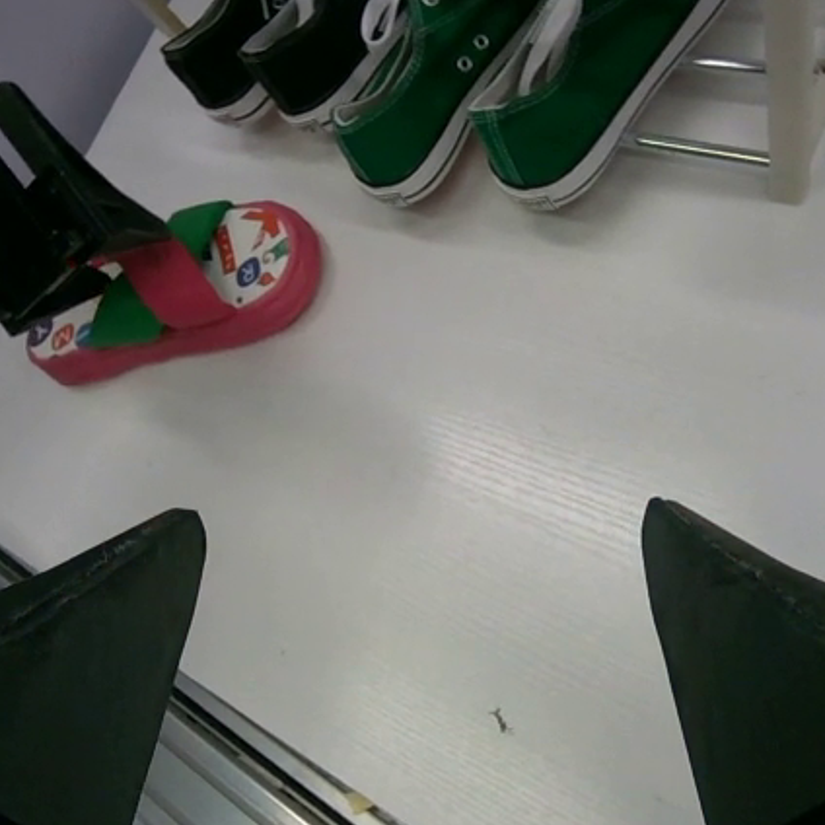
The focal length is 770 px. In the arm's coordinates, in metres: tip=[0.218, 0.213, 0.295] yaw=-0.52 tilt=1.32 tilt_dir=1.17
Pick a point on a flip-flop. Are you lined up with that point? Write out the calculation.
Flip-flop: pixel (238, 271)
Where the gripper would land if lowered straight down: (662, 667)
Gap right in the image ≈ -0.249 m
Gap up in the image ≈ 0.271 m
Image right, in the arm's axes = (cos(yaw), sin(yaw)) = (cos(-0.52), sin(-0.52)) = (0.868, -0.497)
Image up, in the arm's axes = (-sin(yaw), cos(yaw)) = (0.497, 0.868)
Move = gap right × image right + gap up × image up = -0.249 × (0.868, -0.497) + 0.271 × (0.497, 0.868) = (-0.081, 0.359) m
Goal = tip + move = (0.218, 0.213) + (-0.081, 0.359) = (0.137, 0.572) m
Distance to move = √((-0.081)² + 0.359²) = 0.368 m
Lined up (within 0.02 m)? 0.368 ≥ 0.02, so no
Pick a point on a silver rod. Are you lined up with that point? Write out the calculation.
Silver rod: pixel (635, 143)
Where the gripper would land if lowered straight down: (662, 667)
Gap right in the image ≈ 0.026 m (measured in the arm's xy plane; from this camera angle, the point appears left of the landing spot)
Gap up in the image ≈ 0.293 m
Image right, in the arm's axes = (cos(yaw), sin(yaw)) = (cos(-0.52), sin(-0.52)) = (0.868, -0.497)
Image up, in the arm's axes = (-sin(yaw), cos(yaw)) = (0.497, 0.868)
Move = gap right × image right + gap up × image up = 0.026 × (0.868, -0.497) + 0.293 × (0.497, 0.868) = (0.168, 0.241) m
Goal = tip + move = (0.218, 0.213) + (0.168, 0.241) = (0.386, 0.454) m
Distance to move = √(0.168² + 0.241²) = 0.294 m
Lined up (within 0.02 m)? 0.294 ≥ 0.02, so no
